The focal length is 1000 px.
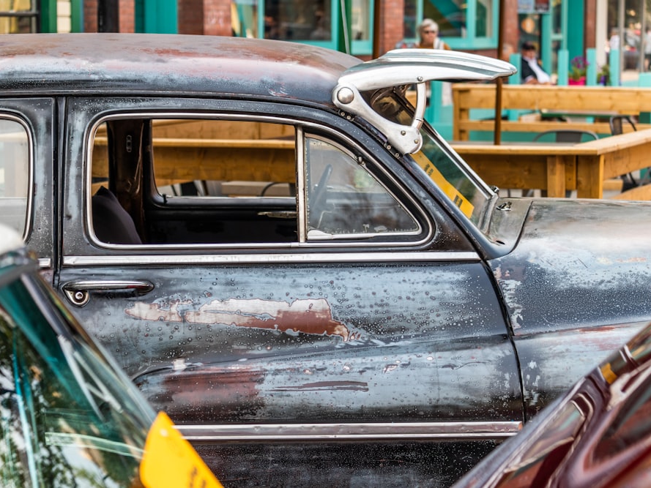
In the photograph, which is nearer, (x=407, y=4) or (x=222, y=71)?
(x=222, y=71)

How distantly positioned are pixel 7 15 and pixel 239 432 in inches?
397

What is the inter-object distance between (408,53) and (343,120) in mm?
490

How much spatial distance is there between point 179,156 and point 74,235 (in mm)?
3104

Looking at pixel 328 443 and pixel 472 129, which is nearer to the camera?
pixel 328 443

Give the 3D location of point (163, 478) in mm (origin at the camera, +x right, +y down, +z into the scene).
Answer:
(-299, 434, 1852)

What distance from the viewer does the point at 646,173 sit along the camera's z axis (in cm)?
1058

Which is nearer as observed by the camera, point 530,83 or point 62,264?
point 62,264

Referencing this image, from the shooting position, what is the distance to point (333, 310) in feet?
10.5

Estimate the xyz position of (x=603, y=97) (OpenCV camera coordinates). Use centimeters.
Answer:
(301, -159, 1087)

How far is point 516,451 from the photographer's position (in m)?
2.05

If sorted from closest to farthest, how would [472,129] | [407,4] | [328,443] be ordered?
1. [328,443]
2. [472,129]
3. [407,4]

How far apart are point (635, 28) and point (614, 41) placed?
560 centimetres

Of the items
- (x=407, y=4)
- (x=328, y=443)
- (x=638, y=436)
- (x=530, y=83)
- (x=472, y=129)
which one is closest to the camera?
(x=638, y=436)

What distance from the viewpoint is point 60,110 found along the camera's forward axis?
3.24m

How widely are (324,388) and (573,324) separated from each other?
807 mm

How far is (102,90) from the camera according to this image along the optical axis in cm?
324

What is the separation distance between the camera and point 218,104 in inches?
128

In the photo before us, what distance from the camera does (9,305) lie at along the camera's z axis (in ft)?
5.50

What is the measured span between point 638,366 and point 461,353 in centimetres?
115

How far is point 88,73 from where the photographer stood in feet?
10.7

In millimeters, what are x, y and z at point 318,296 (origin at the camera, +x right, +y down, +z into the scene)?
(-23, 169, 3211)

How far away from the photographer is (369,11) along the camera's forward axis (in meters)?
17.6
